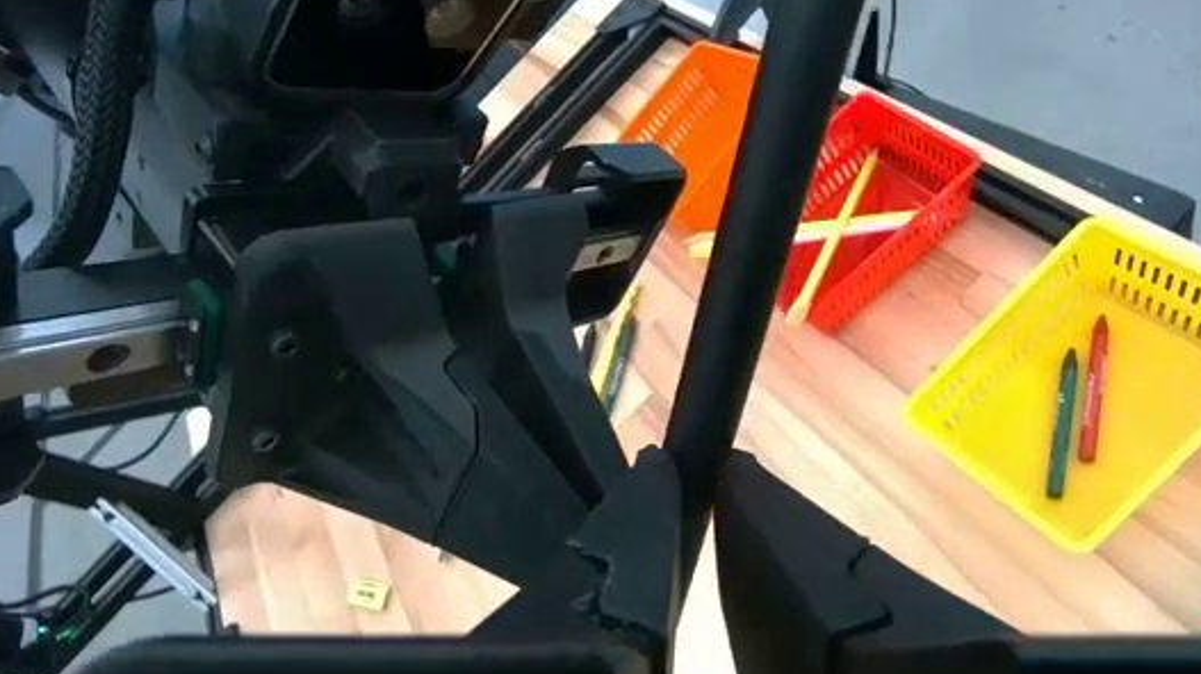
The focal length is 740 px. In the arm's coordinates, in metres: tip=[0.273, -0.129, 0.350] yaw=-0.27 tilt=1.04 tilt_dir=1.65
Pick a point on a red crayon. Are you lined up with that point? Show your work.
Red crayon: pixel (1101, 326)
Spot straight below the gripper: (701, 476)
Gap right in the image: about 0.101 m
Gap up in the image: about 0.198 m
Image right, in the arm's axes = (cos(yaw), sin(yaw)) = (cos(-0.27), sin(-0.27)) = (0.964, -0.267)
Image up, in the arm's axes = (-sin(yaw), cos(yaw)) = (0.267, 0.964)
Move = gap right * image right + gap up * image up = 0.101 * (0.964, -0.267) + 0.198 * (0.267, 0.964) = (0.150, 0.164) m
New position = tip + move = (0.273, -0.129) + (0.150, 0.164) = (0.423, 0.035) m
Length of the move = sqrt(0.150^2 + 0.164^2) = 0.222 m
Lined up (within 0.02 m)? 0.222 >= 0.02, so no
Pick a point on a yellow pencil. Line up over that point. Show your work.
Yellow pencil: pixel (798, 313)
Spot straight below the gripper: (701, 476)
Gap right in the image: about -0.058 m (as if seen from straight overhead; perspective puts the point's pixel right of the landing spot)
Gap up in the image: about 0.235 m
Image right, in the arm's axes = (cos(yaw), sin(yaw)) = (cos(-0.27), sin(-0.27)) = (0.964, -0.267)
Image up, in the arm's axes = (-sin(yaw), cos(yaw)) = (0.267, 0.964)
Move = gap right * image right + gap up * image up = -0.058 * (0.964, -0.267) + 0.235 * (0.267, 0.964) = (0.007, 0.242) m
New position = tip + move = (0.273, -0.129) + (0.007, 0.242) = (0.280, 0.113) m
Length of the move = sqrt(0.007^2 + 0.242^2) = 0.242 m
Lined up already (within 0.02 m)? 0.242 >= 0.02, so no
